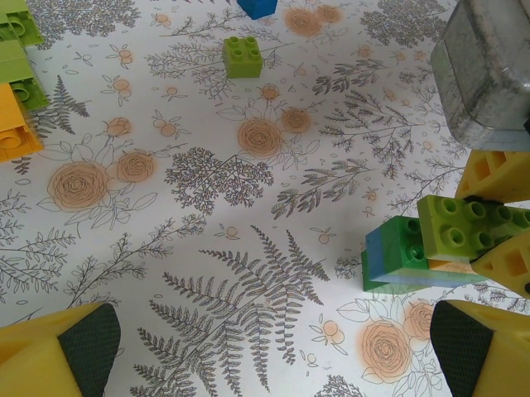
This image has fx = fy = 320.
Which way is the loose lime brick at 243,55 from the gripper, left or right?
left

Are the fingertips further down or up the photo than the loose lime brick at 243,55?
down

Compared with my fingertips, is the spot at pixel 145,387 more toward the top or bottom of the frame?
bottom

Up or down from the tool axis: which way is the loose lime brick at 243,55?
up

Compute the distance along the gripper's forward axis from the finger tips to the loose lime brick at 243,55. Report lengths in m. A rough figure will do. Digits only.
0.26

